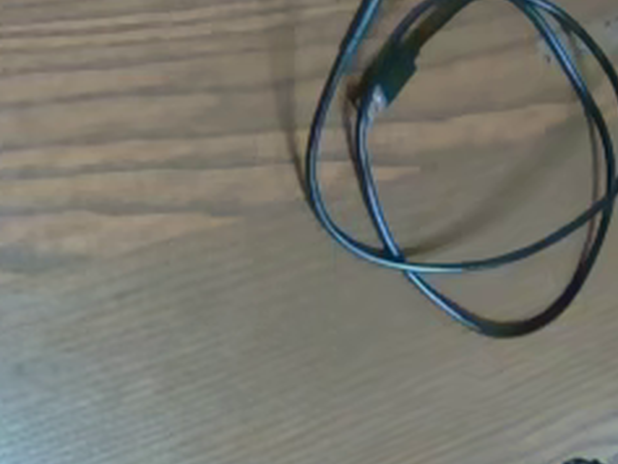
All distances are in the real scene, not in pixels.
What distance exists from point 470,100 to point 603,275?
0.132 meters

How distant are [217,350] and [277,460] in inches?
2.25

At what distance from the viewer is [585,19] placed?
1.608ft

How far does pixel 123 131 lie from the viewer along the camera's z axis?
1.082 feet

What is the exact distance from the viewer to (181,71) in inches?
13.58

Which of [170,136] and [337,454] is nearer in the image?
[170,136]

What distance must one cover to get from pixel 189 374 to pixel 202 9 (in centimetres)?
15.2

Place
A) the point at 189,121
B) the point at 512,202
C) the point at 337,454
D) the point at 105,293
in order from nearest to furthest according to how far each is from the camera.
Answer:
the point at 105,293 < the point at 189,121 < the point at 337,454 < the point at 512,202

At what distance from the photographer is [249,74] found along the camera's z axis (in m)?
0.364

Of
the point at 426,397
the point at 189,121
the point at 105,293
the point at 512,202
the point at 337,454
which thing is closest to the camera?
the point at 105,293

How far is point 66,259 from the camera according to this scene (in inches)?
12.41

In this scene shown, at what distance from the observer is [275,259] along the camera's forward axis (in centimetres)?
37.1

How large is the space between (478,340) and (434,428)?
0.050 metres

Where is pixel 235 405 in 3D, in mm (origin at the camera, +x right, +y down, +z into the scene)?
(-32, 73, 359)

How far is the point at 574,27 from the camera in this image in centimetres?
48.4

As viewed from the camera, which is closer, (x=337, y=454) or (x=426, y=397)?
(x=337, y=454)

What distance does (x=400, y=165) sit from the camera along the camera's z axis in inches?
16.22

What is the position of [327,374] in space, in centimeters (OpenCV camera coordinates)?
(0.6, 6.3, 38.6)

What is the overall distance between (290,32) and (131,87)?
82mm

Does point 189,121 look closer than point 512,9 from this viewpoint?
Yes

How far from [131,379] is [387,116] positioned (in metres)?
0.173

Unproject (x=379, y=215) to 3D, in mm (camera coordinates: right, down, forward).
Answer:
(30, -8, 401)

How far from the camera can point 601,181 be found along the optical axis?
0.495 m
